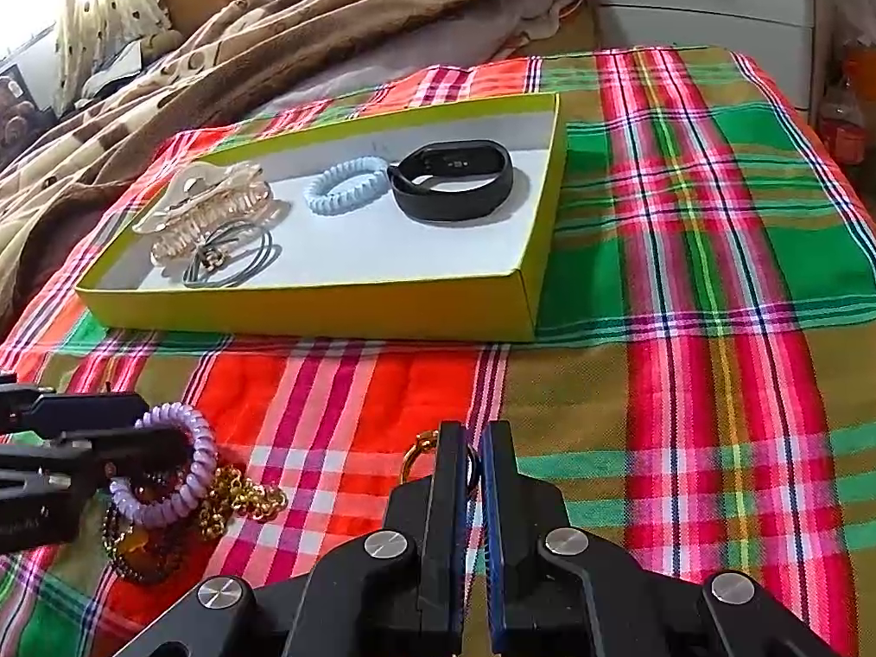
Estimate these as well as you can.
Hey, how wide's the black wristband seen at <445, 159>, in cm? 6.1 cm, roughly.
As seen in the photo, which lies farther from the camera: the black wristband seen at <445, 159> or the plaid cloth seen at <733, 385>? The black wristband is farther.
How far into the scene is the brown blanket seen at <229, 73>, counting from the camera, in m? Close to 0.605 m.
